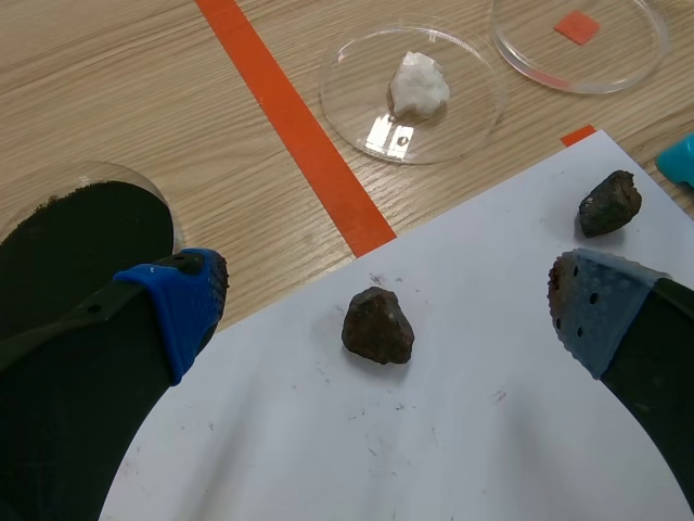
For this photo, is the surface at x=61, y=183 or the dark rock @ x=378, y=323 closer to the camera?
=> The dark rock @ x=378, y=323 is nearer the lens.
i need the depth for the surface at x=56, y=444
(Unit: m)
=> Estimated at 0.065 metres.
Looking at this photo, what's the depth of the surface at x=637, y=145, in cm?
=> Estimated at 20.2 centimetres.
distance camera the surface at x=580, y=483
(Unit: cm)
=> Roughly 14.4 centimetres from the viewpoint.
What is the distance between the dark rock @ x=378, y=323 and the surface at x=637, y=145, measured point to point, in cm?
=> It's about 15.9 centimetres.
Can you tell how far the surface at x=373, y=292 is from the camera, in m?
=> Roughly 0.152 metres from the viewpoint.
